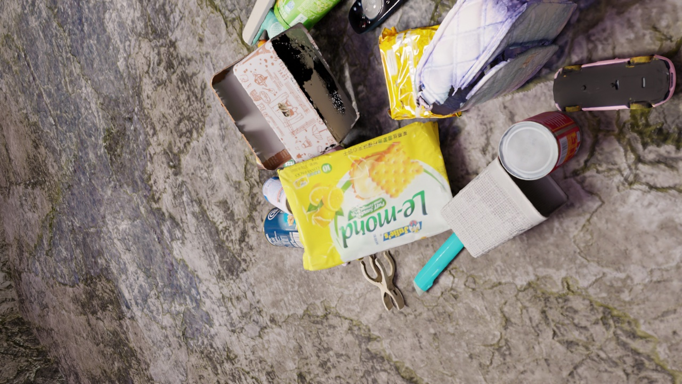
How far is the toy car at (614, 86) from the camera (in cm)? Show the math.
Edges: (553, 91), (676, 78)
Actual span ≈ 13.3 cm
Apparent span = √((676 - 553)² + (91 - 78)²) = 124 px
Focal length ≈ 490 px
Depth = focal length · actual span / apparent span = 490 · 13.3 / 124 = 52.6 cm
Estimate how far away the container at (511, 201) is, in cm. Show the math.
Edges: (466, 248), (550, 175)
Actual span ≈ 14.0 cm
Apparent span = √((550 - 466)² + (248 - 175)²) = 111 px
Depth = focal length · actual span / apparent span = 490 · 14.0 / 111 = 61.8 cm
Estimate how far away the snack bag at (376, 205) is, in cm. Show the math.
Edges: (294, 218), (446, 171)
Actual span ≈ 22.7 cm
Apparent span = √((446 - 294)² + (218 - 171)²) = 159 px
Depth = focal length · actual span / apparent span = 490 · 22.7 / 159 = 70.0 cm
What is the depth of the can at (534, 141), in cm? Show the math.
Edges: (499, 144), (580, 143)
Actual span ≈ 9.3 cm
Apparent span = √((580 - 499)² + (144 - 143)²) = 81 px
Depth = focal length · actual span / apparent span = 490 · 9.3 / 81 = 56.3 cm
